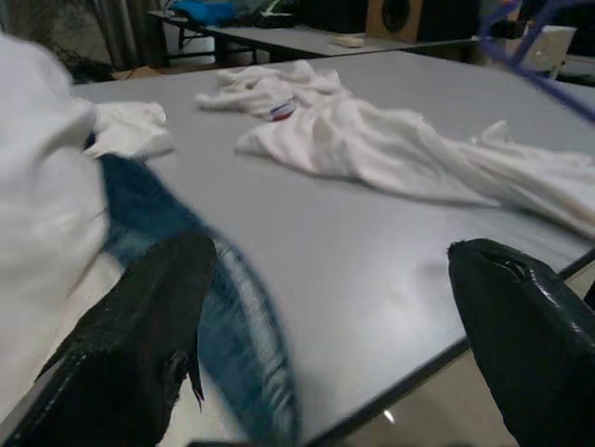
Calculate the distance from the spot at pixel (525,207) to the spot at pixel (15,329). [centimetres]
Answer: about 33.9 cm
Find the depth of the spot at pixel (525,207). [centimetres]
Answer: about 30.8 cm
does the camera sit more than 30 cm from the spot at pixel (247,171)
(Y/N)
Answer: Y
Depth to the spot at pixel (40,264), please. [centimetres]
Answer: about 16.0 cm
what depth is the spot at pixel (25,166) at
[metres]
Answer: about 0.186 m
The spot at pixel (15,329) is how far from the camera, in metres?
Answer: about 0.140 m
